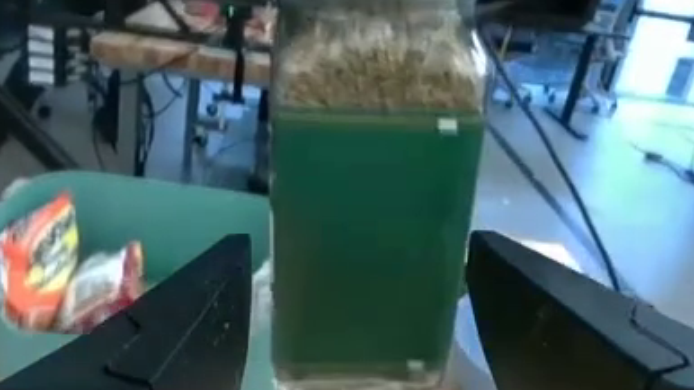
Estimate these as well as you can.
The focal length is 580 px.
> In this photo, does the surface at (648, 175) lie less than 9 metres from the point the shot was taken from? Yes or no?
yes
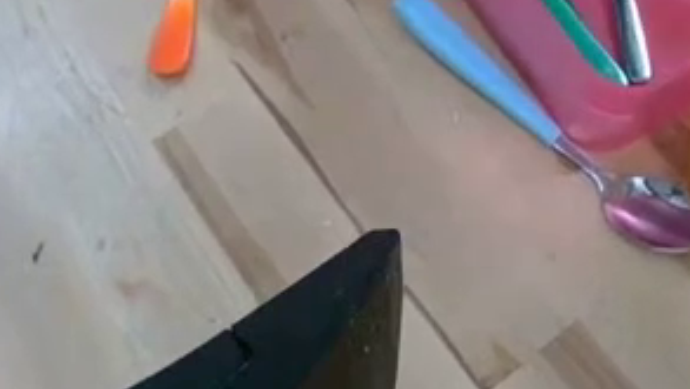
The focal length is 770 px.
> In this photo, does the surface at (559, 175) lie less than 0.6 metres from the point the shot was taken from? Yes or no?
yes
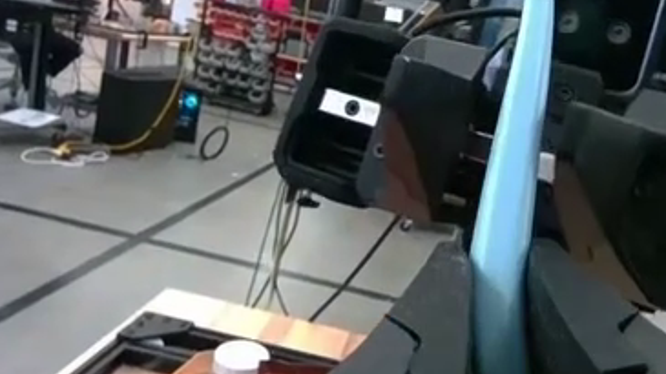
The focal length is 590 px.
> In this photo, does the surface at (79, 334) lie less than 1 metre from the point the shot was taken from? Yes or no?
no
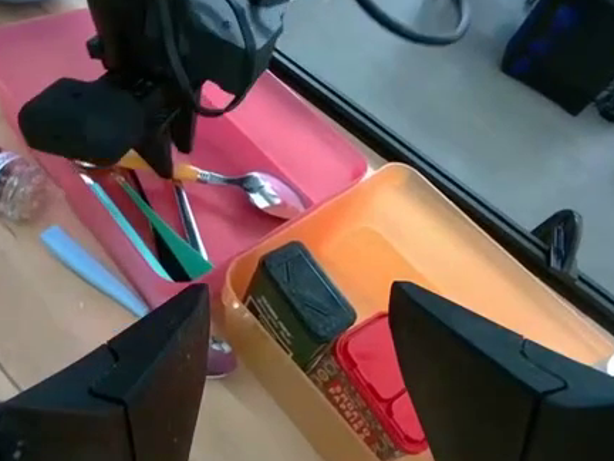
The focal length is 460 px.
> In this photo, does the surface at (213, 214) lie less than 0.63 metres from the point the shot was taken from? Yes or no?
yes
